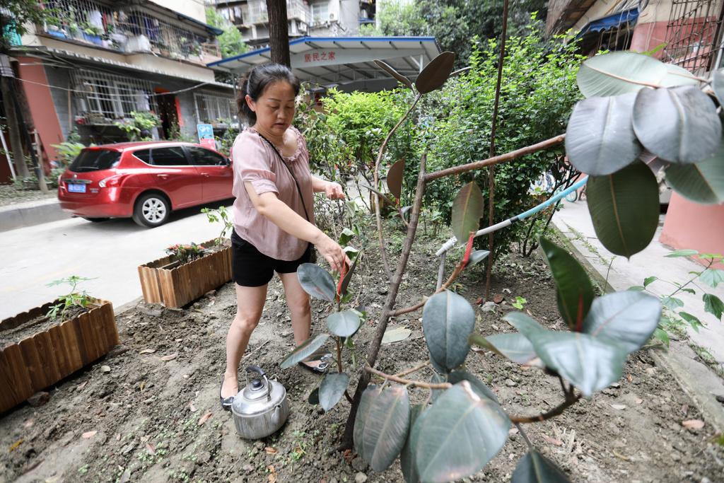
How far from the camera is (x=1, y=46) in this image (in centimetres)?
624

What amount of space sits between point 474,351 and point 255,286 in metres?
1.30

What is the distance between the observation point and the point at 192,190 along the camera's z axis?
20.5 ft

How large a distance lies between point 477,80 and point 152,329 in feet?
9.85

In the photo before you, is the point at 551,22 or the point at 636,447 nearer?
the point at 636,447

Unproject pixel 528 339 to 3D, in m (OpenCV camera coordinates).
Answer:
(0.29, 0.17, 0.60)

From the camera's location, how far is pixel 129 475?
1357mm

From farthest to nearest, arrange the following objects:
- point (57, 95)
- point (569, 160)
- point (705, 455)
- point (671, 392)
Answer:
point (57, 95)
point (671, 392)
point (705, 455)
point (569, 160)

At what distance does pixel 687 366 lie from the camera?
1.77m

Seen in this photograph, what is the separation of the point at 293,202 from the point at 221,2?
115 ft

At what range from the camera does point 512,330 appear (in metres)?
2.24

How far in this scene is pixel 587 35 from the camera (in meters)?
7.68

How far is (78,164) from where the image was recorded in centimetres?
530

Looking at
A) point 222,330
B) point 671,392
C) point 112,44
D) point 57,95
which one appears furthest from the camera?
point 112,44

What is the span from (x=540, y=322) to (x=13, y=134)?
32.5 ft

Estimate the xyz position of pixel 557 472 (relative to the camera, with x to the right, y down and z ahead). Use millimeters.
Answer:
(367, 433, 639)

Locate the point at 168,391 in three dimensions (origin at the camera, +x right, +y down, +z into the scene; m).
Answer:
(-1.03, 0.80, 1.81)

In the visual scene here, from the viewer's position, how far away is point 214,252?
9.72 feet

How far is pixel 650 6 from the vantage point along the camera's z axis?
494cm

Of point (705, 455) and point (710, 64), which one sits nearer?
point (705, 455)

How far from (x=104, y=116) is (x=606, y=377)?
44.8ft

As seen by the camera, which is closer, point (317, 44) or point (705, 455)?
point (705, 455)

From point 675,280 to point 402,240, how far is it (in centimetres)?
235
